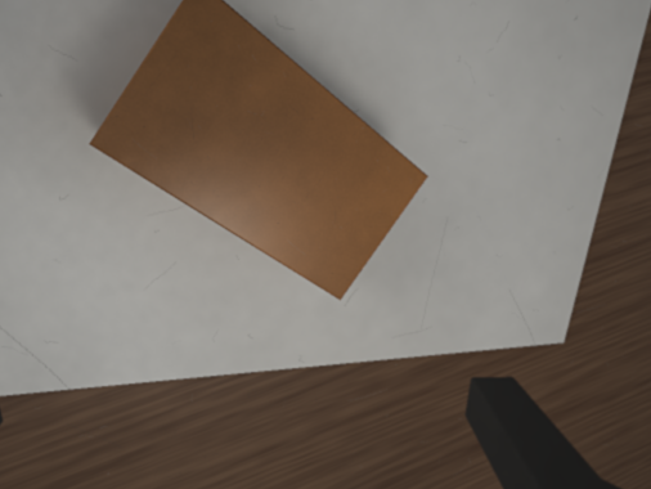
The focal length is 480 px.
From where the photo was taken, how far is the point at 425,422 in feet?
1.177

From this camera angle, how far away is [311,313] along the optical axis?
29.4 centimetres

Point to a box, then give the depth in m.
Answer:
(259, 146), 0.200 m

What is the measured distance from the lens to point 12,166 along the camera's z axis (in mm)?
212

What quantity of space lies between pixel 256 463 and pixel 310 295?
0.122 meters

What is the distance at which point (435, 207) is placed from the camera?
30.5cm

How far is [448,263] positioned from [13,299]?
254 millimetres

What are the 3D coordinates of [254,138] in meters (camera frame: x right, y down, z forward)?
(-0.030, -0.045, 0.199)

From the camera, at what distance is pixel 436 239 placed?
31.2cm

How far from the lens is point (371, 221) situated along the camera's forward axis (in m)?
0.231

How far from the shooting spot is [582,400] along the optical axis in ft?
1.369

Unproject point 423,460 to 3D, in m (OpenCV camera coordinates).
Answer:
(0.074, 0.164, 0.370)

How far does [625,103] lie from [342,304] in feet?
0.782

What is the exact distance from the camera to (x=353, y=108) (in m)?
0.266
